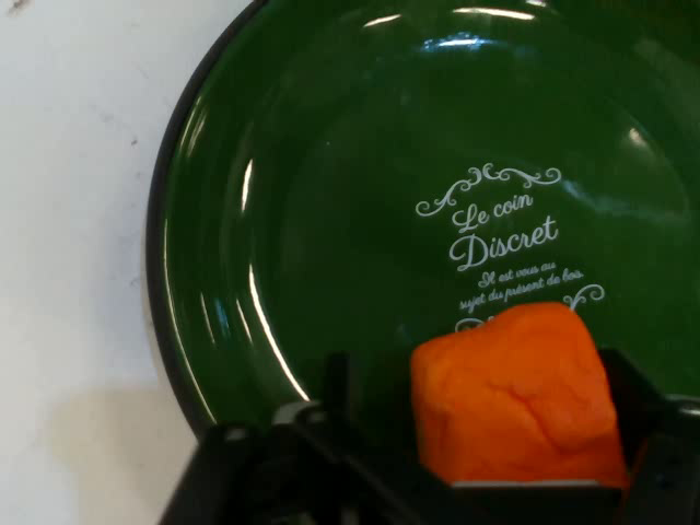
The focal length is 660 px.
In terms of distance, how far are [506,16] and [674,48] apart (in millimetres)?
62

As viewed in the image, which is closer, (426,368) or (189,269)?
(426,368)

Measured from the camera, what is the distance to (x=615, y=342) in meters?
0.225

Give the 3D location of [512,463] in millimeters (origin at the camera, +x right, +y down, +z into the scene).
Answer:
(38, 48, 157)

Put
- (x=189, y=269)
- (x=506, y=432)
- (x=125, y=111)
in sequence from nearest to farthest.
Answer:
(x=506, y=432), (x=189, y=269), (x=125, y=111)

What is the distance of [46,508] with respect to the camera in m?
0.204

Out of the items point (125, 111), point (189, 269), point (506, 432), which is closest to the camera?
point (506, 432)

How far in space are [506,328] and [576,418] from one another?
0.100ft

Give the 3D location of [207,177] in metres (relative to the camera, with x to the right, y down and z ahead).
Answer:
(-0.047, -0.028, 0.218)

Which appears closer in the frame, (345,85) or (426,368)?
(426,368)

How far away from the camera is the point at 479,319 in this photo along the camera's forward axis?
225 millimetres

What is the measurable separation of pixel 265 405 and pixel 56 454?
2.64 inches

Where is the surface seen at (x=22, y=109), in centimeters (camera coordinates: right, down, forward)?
(-11.8, -5.5, 24.1)

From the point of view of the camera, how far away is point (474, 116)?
24.4 cm

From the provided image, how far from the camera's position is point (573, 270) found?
0.231m

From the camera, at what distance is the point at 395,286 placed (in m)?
0.227

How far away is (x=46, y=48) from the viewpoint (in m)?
0.249

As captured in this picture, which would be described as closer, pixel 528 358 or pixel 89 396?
pixel 528 358

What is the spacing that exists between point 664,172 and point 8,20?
0.250 m

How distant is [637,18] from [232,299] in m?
0.178

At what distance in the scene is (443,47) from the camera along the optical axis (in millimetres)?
246

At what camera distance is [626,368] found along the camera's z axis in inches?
6.46

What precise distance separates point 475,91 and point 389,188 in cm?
5.0
